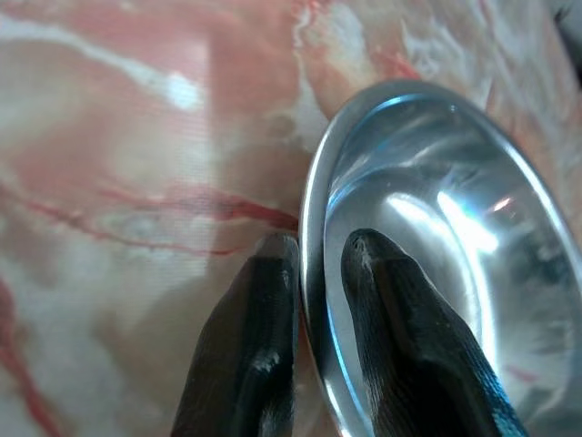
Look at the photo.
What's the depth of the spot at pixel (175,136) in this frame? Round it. I'd say 13 cm.
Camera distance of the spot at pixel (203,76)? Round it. The spot at pixel (203,76) sits about 14 cm away.
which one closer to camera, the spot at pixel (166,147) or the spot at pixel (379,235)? The spot at pixel (379,235) is closest.
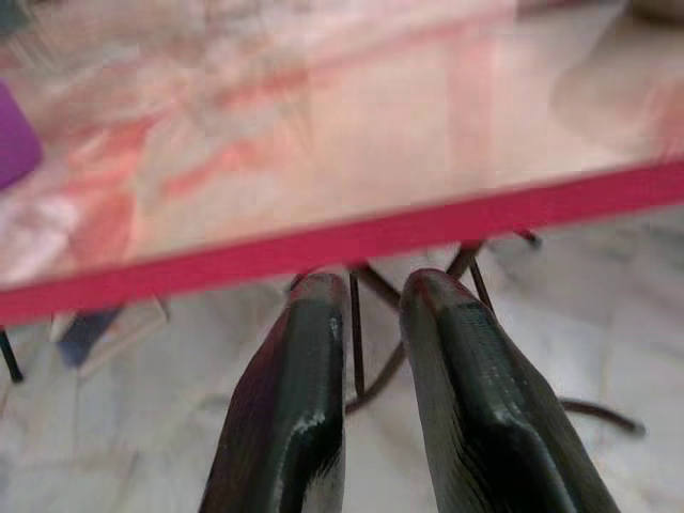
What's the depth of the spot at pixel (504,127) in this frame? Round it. I'd say 14 cm.
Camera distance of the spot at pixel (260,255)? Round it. The spot at pixel (260,255) sits about 13 cm away.
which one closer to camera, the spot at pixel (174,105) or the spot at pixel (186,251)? The spot at pixel (186,251) is closest.
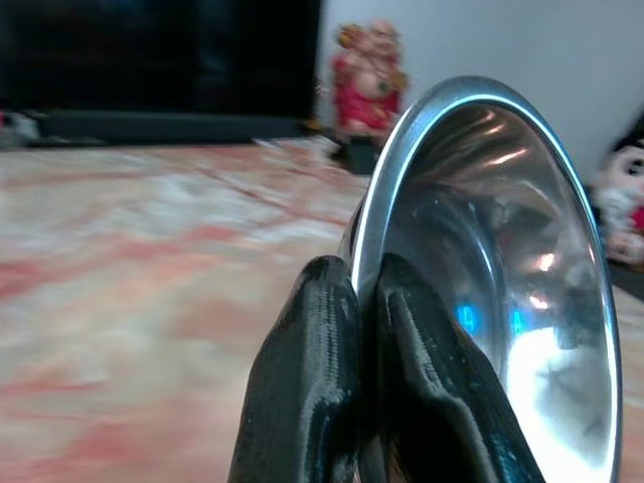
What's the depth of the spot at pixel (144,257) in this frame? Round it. I'd say 39 cm.
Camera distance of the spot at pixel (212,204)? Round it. The spot at pixel (212,204) sits about 52 cm away.
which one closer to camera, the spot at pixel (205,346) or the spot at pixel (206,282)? The spot at pixel (205,346) is closest.
